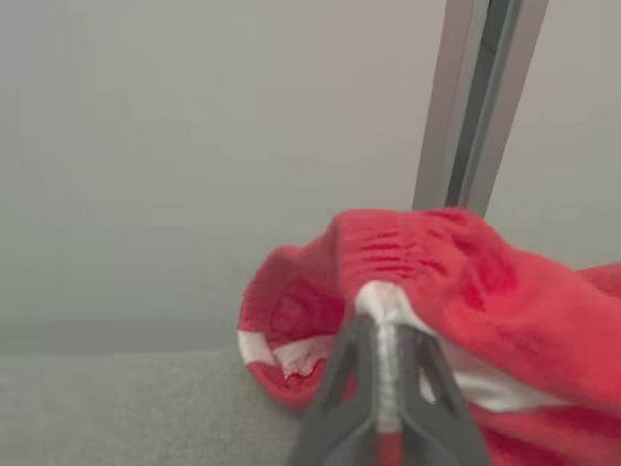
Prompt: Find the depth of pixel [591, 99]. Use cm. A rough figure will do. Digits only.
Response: 43

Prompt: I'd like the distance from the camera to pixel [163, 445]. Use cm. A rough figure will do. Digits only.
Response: 18

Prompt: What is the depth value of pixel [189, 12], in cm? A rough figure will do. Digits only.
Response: 40

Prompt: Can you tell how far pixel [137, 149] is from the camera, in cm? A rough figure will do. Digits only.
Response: 45

